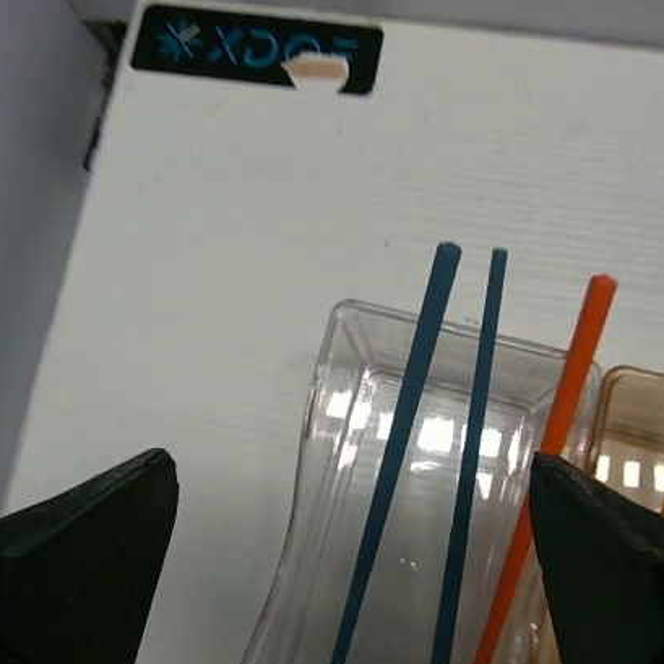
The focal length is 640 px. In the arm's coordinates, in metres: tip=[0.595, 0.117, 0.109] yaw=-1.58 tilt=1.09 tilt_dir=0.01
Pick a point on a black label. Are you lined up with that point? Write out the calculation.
Black label: at (187, 41)
Spot straight below the gripper: (372, 492)
Gap right in the image ~ -0.082 m
Gap up in the image ~ 0.198 m
Image right, in the arm's axes = (cos(yaw), sin(yaw)) = (cos(-1.58), sin(-1.58)) = (-0.009, -1.000)
Image up, in the arm's axes = (-sin(yaw), cos(yaw)) = (1.000, -0.009)
Move = gap right * image right + gap up * image up = -0.082 * (-0.009, -1.000) + 0.198 * (1.000, -0.009) = (0.199, 0.080) m
Target = tip + move = (0.595, 0.117) + (0.199, 0.080) = (0.794, 0.197) m
Length of the move = sqrt(0.199**2 + 0.080**2) = 0.214 m
Lined up (within 0.02 m)? 0.214 >= 0.02, so no
